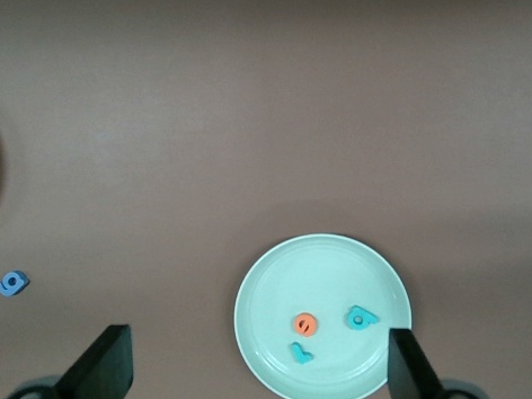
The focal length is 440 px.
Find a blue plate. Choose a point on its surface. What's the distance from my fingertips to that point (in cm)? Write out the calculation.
Where the fingertips would meet: pixel (263, 337), depth ≈ 16.4 cm
Blue plate: pixel (326, 277), depth ≈ 50.3 cm
Ahead = object depth − fingertip depth = 50.3 − 16.4 = 33.9 cm
Right of the fingertips ≈ 5.0 cm
Down from the fingertips ≈ 5.5 cm
Straight-line distance = √(ahead² + right² + down²) = √(33.9² + 5.0² + 5.5²) = 34.7 cm
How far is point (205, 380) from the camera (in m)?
0.52
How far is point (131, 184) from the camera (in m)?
0.52
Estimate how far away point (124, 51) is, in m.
0.51
